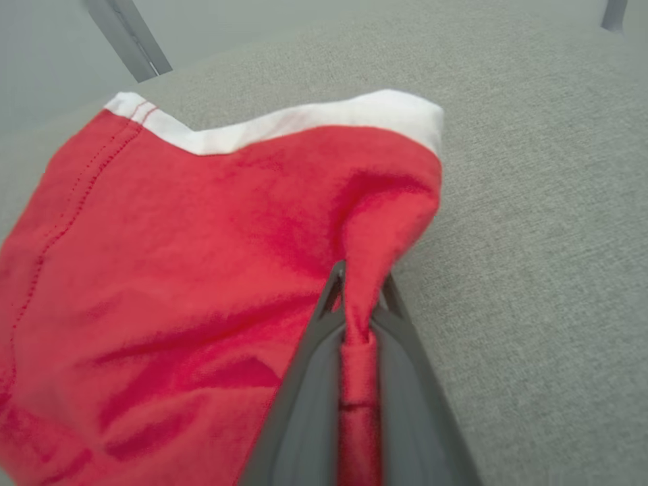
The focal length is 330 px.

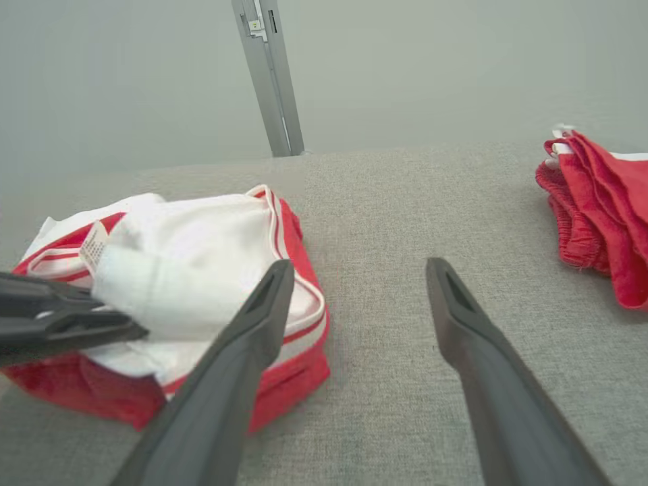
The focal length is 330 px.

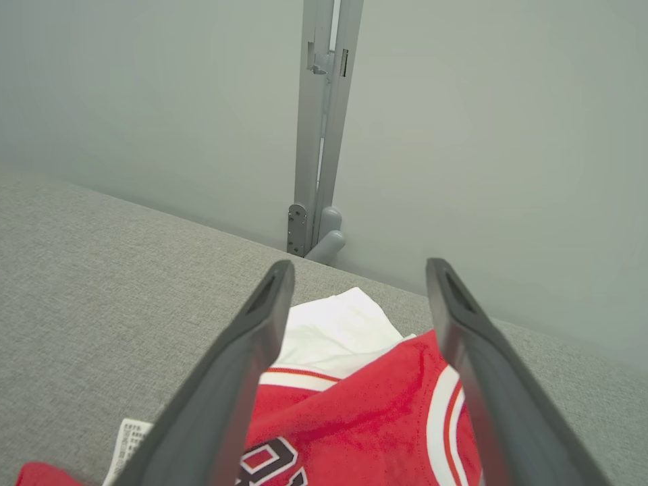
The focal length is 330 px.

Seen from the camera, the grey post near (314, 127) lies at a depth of 537 millimetres.
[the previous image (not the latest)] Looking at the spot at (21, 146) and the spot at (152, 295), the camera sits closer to the spot at (152, 295).
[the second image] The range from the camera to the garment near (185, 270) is 148 millimetres.
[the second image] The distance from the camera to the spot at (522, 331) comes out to 177 millimetres.
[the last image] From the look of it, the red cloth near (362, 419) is 211 millimetres from the camera.
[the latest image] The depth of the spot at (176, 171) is 678 millimetres.
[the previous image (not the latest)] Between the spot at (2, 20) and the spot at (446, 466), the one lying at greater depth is the spot at (2, 20).
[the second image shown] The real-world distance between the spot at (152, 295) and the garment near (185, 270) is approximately 16 millimetres.
